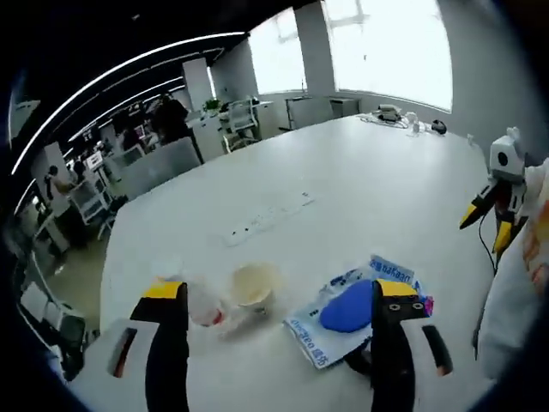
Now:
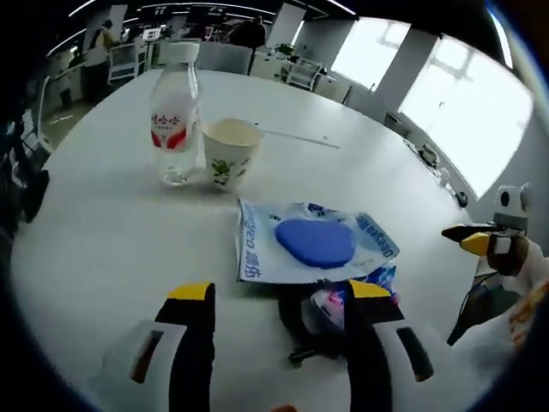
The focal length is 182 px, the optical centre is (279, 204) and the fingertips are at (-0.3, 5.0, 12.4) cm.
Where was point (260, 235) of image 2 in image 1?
[313, 334]
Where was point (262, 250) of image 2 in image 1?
[319, 343]
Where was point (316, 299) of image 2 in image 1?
[369, 348]
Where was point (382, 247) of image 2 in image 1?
[400, 278]
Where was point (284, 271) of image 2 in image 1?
[341, 346]
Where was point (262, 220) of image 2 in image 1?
[308, 321]
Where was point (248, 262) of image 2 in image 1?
[316, 356]
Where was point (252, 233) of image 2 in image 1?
[307, 337]
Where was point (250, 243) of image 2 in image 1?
[311, 344]
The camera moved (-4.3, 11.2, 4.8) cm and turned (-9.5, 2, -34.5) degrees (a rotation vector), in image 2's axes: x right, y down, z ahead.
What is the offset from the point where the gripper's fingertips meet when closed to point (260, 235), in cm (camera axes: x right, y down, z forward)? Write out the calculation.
Same point in image 1: (313, 334)
Lens distortion: too large to triangulate
Depth by eye ≈ 19.2 cm
Right of the camera ≈ -2.1 cm
Down from the camera ≈ 3.4 cm
Offset = (right, down, depth) - fingertips = (-2.1, 3.4, 19.2) - (-0.3, 5.0, 12.4) = (-1.8, -1.6, 6.8) cm
Between the fingers? no
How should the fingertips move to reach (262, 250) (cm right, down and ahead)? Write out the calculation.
Same point in image 1: (319, 343)
Lens distortion: too large to triangulate
Depth by eye ≈ 17.9 cm
Right of the camera ≈ -1.8 cm
Down from the camera ≈ 4.7 cm
Offset = (right, down, depth) - fingertips = (-1.8, 4.7, 17.9) - (-0.3, 5.0, 12.4) = (-1.5, -0.3, 5.5) cm
Between the fingers? no
